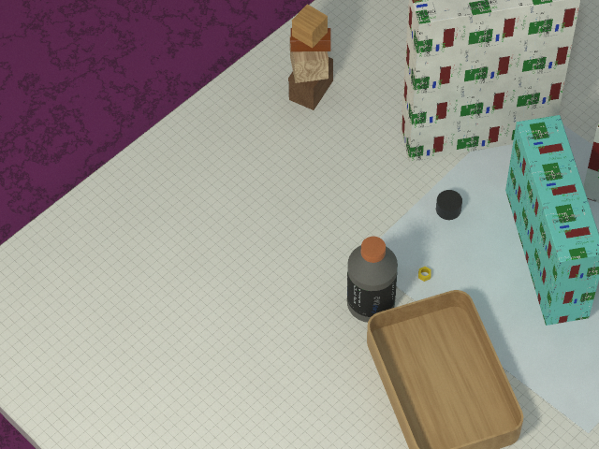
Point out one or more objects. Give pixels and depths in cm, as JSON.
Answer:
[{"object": "box", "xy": [553, 220], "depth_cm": 211.7}, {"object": "cylinder", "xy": [448, 205], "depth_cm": 229.3}]

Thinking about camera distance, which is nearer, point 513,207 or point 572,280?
point 572,280

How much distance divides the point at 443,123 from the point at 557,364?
352 mm

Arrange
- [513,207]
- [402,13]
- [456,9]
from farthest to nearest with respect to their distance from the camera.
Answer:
[402,13] > [513,207] > [456,9]

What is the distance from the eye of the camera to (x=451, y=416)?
2150mm

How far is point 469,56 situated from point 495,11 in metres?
0.086

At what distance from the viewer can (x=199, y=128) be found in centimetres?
239.1

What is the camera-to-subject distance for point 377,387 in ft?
7.143

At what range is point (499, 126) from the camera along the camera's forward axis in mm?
2326

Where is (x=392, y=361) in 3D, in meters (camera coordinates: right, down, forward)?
(0.117, 0.172, 2.192)

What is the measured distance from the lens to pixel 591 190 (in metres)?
2.301

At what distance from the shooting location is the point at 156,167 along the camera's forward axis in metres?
2.357

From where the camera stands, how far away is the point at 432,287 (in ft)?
7.387

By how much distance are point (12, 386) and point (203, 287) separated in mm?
274

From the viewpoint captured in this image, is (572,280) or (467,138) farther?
(467,138)

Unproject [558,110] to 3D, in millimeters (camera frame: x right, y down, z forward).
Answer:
(344, -151, 2322)

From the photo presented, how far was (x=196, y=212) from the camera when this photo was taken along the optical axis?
7.605ft

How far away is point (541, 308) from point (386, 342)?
205mm
